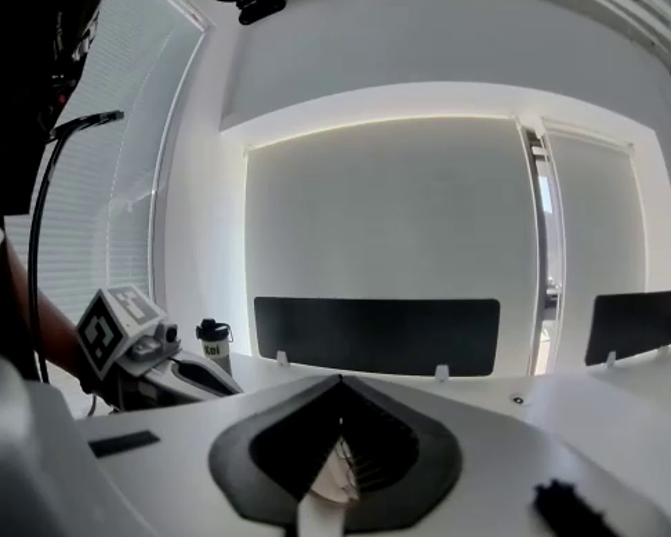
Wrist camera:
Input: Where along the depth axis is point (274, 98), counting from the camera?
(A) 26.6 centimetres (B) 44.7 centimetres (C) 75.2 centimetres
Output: (C) 75.2 centimetres
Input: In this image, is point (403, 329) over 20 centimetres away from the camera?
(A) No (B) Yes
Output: (B) Yes
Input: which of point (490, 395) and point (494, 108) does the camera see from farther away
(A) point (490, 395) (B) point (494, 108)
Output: (B) point (494, 108)
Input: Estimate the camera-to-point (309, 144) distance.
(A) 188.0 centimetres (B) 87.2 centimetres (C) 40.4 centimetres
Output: (B) 87.2 centimetres
